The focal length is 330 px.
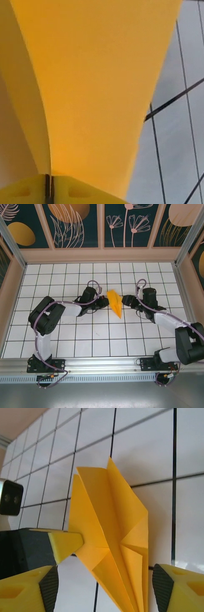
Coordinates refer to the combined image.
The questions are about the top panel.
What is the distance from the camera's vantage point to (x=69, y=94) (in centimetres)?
10.0

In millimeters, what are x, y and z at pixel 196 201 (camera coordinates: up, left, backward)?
(-102, -95, -372)

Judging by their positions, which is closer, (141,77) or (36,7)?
(36,7)

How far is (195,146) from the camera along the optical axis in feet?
1.254

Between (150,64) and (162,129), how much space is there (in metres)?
0.204

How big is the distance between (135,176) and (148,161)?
0.027 meters

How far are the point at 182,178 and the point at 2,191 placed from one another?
283 millimetres

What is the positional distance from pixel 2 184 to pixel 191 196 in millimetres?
262

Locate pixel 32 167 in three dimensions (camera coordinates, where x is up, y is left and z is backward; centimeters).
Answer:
(-3.1, 3.3, -15.6)

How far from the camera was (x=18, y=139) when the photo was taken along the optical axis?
148 mm

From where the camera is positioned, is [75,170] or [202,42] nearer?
[75,170]

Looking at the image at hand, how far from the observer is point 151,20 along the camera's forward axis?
99mm

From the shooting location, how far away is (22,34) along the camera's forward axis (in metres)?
0.086

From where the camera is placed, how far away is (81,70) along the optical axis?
98 mm

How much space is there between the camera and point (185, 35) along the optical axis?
37.9 cm

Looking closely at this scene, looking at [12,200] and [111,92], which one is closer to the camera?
[12,200]

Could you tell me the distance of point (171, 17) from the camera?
101 mm
